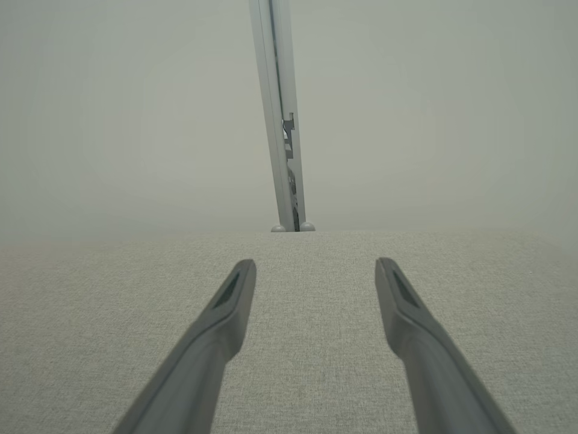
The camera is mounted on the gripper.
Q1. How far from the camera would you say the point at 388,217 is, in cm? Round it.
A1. 73cm

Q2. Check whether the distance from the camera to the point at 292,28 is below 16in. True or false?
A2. false

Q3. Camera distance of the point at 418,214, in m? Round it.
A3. 0.71m

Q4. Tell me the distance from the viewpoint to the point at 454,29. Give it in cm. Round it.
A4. 55cm

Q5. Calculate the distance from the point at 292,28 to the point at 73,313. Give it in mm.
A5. 584mm

